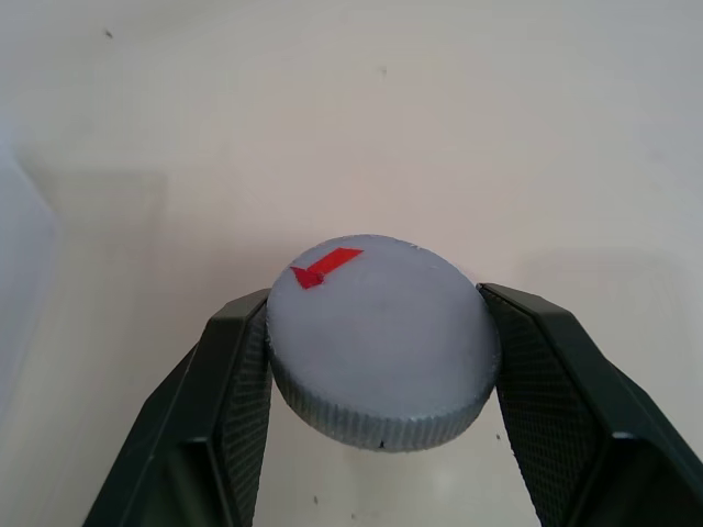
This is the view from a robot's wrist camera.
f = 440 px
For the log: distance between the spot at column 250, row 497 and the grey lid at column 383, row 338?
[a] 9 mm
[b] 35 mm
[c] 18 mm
b
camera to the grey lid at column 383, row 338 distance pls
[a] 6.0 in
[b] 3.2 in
b
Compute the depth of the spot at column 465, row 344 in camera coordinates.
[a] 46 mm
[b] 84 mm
b
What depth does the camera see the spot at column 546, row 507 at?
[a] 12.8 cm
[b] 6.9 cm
b
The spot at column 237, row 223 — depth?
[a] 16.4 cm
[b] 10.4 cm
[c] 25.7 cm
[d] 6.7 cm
a
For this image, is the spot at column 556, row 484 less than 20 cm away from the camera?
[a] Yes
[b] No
a
